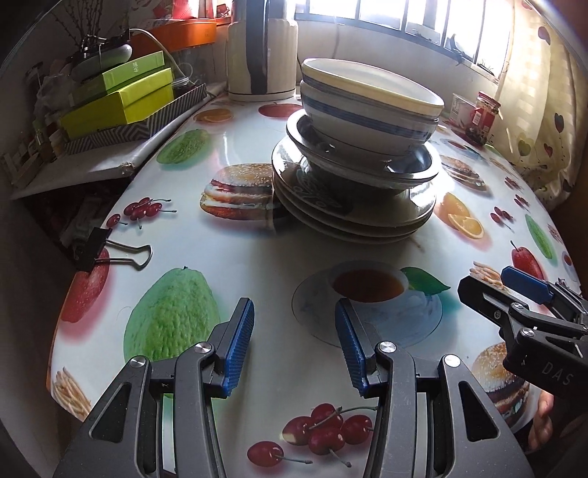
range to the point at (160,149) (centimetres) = 25.8
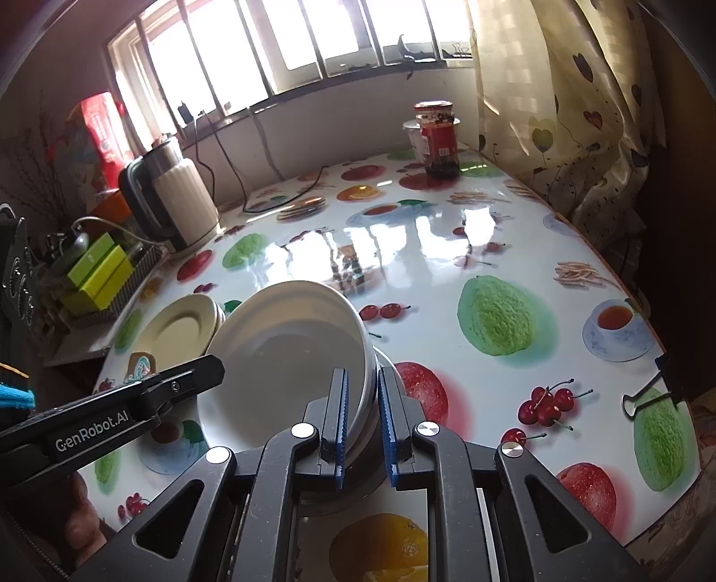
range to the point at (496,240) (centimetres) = 28.5
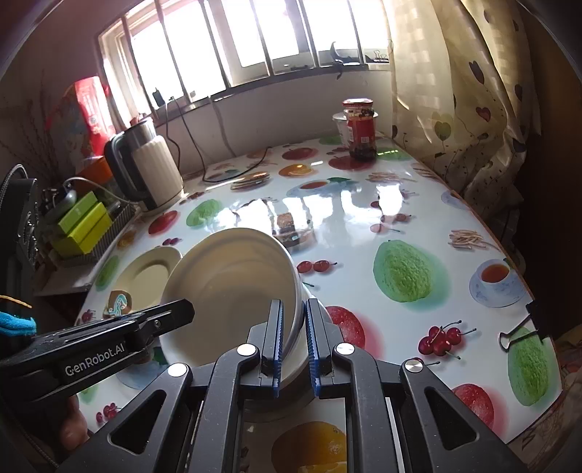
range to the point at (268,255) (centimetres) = 14.9
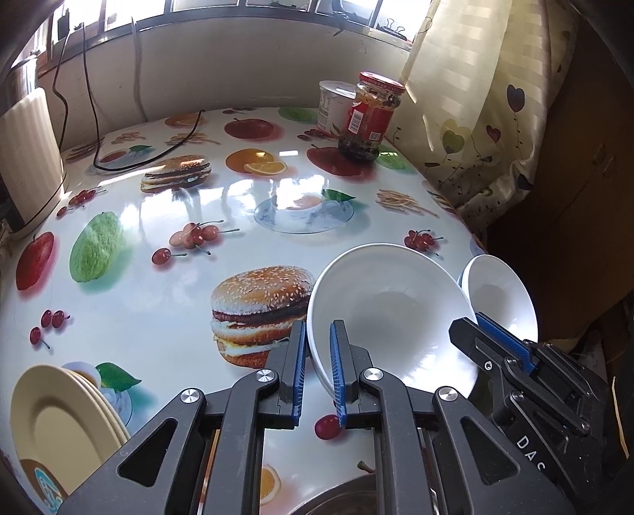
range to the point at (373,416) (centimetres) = 6.4
